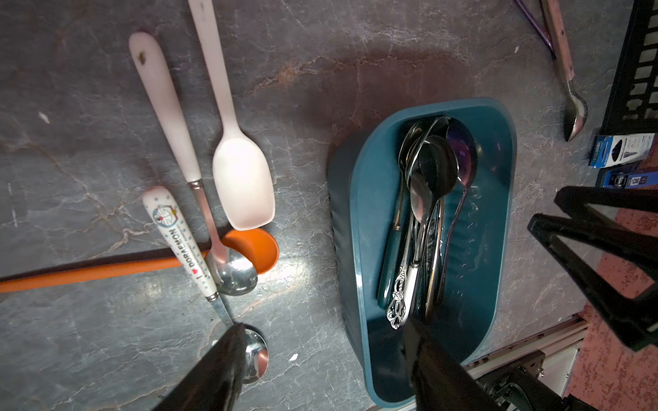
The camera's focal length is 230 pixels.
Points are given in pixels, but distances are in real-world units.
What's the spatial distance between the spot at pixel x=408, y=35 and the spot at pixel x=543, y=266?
~45.0 cm.

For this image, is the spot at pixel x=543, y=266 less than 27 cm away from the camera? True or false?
False.

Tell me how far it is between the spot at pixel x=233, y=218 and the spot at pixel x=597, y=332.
~87.2 cm.

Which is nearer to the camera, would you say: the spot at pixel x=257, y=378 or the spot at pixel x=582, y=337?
The spot at pixel x=257, y=378.

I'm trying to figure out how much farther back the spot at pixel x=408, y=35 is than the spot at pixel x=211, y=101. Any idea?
~4.7 cm.

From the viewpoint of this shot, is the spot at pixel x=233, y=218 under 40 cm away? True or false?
True.

